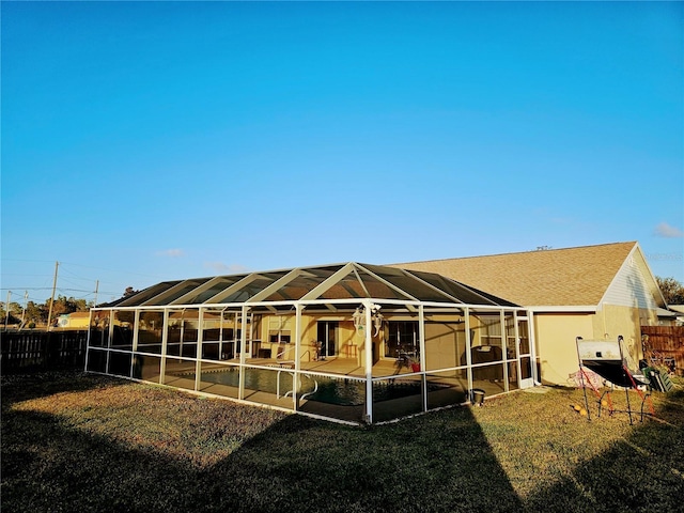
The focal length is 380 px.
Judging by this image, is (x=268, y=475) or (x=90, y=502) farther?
(x=268, y=475)

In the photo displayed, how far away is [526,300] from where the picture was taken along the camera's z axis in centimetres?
1236

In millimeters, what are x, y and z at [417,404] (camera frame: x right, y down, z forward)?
(1744, 3426, 8875)

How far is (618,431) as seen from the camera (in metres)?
6.88

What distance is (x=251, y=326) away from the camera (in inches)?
751

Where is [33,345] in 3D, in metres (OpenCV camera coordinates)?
(-11.32, 3.28, 14.08)

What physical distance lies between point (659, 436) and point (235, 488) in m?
6.99

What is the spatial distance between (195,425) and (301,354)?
1094 cm

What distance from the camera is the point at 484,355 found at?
12516mm

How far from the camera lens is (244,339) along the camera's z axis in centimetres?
918

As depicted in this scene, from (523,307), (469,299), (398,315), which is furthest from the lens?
(398,315)

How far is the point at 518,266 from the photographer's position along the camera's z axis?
1571 cm

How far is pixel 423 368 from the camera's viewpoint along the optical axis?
7.80m

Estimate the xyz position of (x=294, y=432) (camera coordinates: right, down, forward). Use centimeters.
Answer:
(-80, 297, 648)

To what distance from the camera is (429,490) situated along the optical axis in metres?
4.29

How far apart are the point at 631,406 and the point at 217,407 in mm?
9697

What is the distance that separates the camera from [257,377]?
45.1 feet

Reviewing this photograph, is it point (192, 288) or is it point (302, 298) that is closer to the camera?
point (302, 298)

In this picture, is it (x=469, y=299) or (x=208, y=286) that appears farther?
(x=208, y=286)

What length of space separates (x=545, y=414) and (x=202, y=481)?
22.8ft

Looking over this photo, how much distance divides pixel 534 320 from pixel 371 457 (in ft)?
30.0

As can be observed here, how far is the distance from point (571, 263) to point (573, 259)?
1.59ft

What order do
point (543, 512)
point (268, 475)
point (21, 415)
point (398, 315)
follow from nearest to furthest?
point (543, 512) → point (268, 475) → point (21, 415) → point (398, 315)
